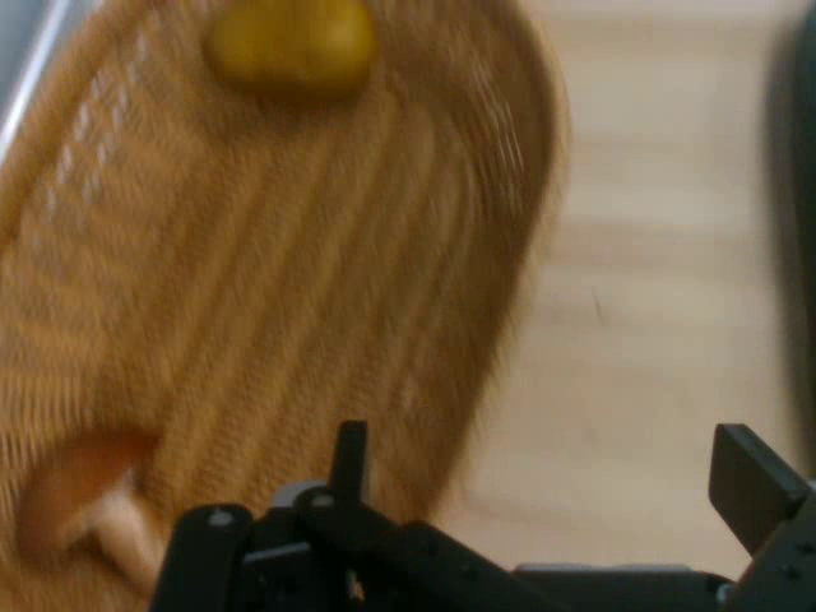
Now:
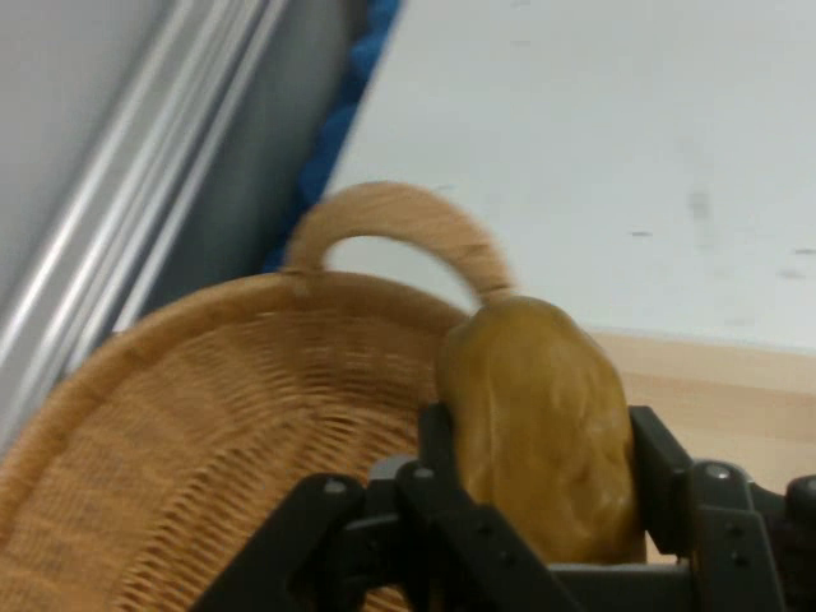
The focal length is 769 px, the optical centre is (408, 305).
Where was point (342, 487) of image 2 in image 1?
on the gripper
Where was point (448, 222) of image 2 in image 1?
out of view
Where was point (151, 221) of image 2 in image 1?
out of view
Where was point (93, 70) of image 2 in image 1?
out of view
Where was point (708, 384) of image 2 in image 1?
[645, 21]
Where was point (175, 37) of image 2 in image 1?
out of view
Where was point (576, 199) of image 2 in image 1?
out of view
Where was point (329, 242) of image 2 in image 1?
out of view
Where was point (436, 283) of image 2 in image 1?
out of view
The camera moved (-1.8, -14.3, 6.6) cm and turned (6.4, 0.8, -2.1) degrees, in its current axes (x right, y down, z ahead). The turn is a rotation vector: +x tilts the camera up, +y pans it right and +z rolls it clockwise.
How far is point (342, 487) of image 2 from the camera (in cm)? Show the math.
Same point in image 1: it moves with the camera, so can't triangulate
Depth by eye ≈ 13.2 cm
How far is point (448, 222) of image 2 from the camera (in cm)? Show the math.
Same point in image 1: out of view, so can't triangulate
Depth by eye ≈ 29.2 cm
